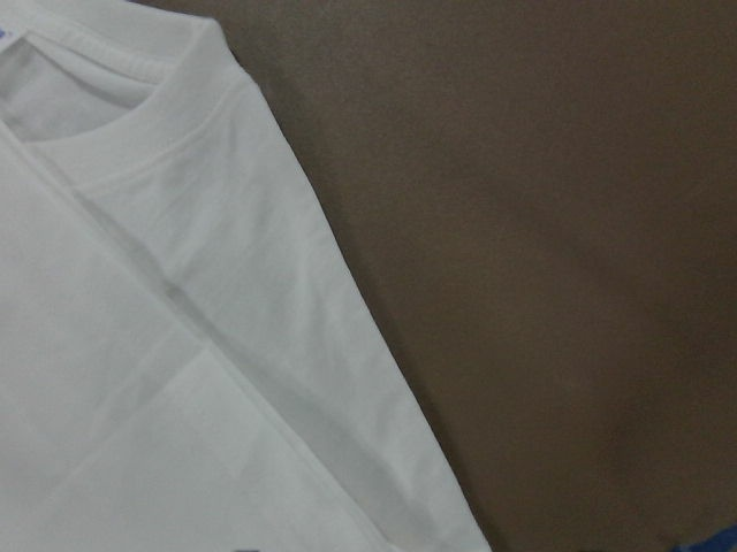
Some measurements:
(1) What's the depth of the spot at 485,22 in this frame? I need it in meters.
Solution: 0.182 m.
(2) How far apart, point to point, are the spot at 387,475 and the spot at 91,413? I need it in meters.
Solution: 0.107 m.
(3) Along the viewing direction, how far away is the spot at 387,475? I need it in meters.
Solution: 0.170 m.
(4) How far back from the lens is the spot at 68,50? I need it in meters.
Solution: 0.204 m.
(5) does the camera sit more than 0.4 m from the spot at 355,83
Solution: No.
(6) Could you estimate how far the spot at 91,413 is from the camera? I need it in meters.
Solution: 0.189 m.
